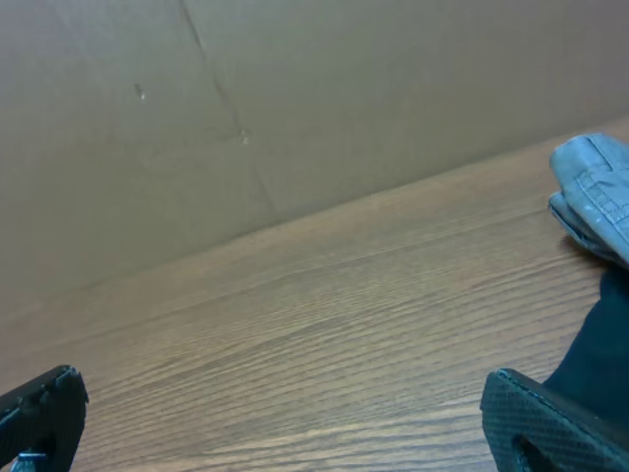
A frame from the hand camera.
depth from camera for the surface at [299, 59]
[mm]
542
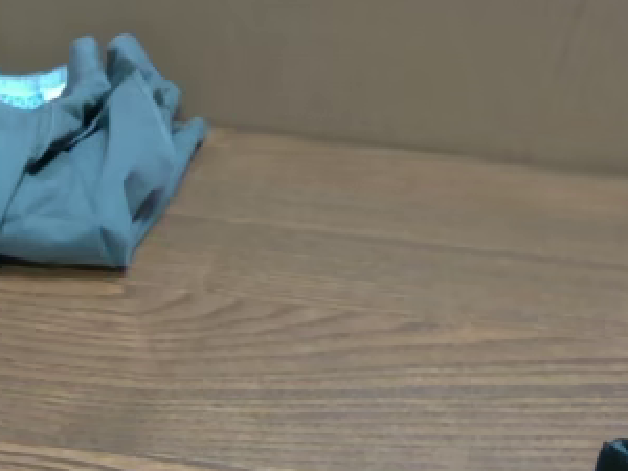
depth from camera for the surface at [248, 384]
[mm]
346
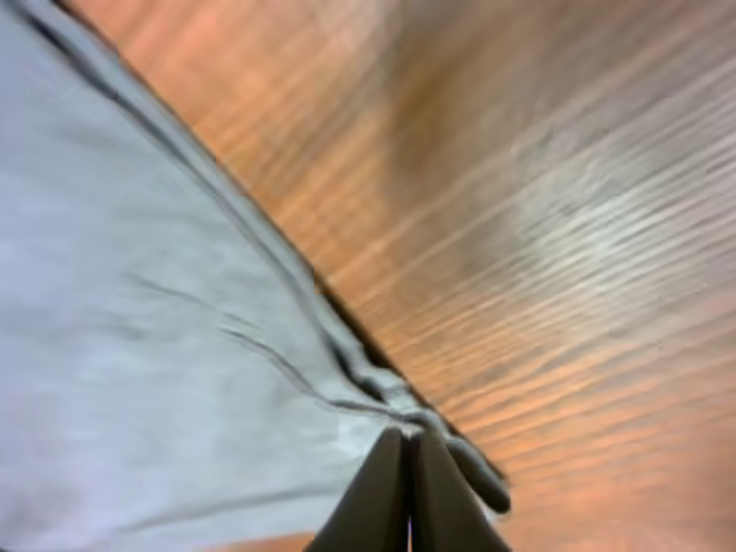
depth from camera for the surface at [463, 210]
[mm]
121
